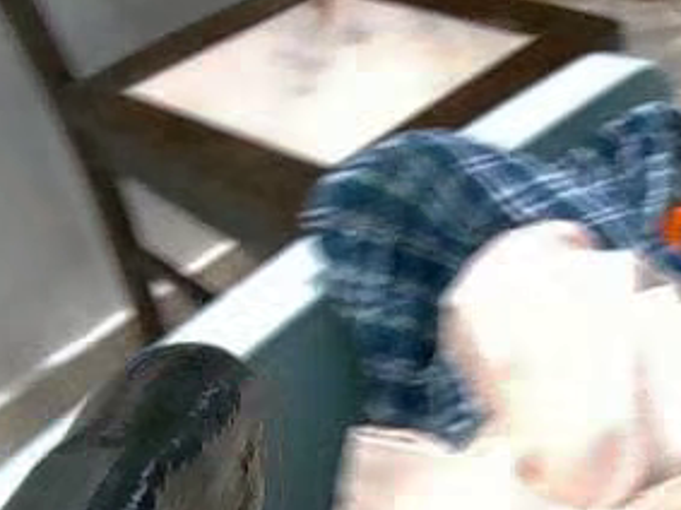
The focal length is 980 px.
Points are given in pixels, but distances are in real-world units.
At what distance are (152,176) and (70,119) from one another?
116 millimetres

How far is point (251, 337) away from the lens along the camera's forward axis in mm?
292

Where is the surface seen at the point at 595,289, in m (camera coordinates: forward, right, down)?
(0.206, 0.055, 0.007)

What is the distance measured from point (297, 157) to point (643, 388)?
2.112ft

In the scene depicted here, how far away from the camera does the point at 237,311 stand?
0.305 meters

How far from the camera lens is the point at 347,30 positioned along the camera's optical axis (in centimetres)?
99.9

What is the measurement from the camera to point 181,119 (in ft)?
2.925

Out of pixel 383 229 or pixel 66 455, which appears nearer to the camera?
pixel 66 455

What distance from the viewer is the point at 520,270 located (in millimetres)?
217

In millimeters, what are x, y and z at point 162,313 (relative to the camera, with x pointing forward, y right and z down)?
(1148, -195, 69)

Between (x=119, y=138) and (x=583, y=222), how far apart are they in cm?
67.9

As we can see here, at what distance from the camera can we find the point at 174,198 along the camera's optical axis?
0.889 m

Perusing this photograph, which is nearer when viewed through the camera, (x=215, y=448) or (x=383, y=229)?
(x=215, y=448)

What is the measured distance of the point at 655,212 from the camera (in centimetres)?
30.7

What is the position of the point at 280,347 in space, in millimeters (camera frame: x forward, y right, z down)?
(295, -17, 28)

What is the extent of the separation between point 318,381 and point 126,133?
0.627 meters

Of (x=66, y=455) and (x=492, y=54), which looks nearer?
(x=66, y=455)

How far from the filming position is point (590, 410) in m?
0.184

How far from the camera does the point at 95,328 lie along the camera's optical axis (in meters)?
1.224

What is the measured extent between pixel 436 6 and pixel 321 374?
771 mm

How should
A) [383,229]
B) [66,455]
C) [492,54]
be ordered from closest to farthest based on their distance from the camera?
[66,455] → [383,229] → [492,54]

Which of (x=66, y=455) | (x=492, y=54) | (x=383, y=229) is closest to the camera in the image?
(x=66, y=455)
